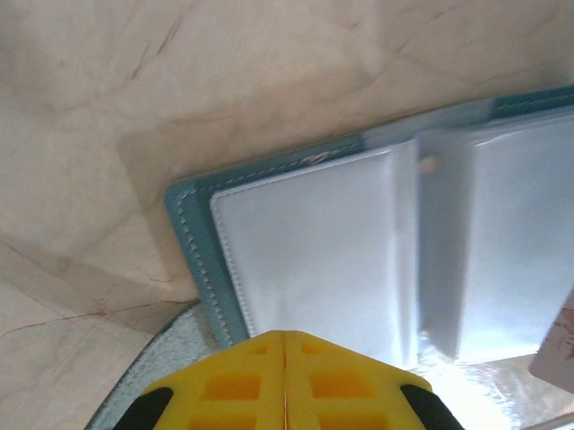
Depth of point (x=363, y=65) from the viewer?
About 9.5 cm from the camera.
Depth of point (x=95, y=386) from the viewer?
About 11.8 cm from the camera.
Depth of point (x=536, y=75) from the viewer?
About 11.0 cm from the camera.
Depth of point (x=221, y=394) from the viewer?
About 7.1 cm from the camera.
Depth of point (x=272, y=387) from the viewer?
About 6.3 cm from the camera.
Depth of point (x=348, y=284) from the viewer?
About 11.6 cm from the camera.
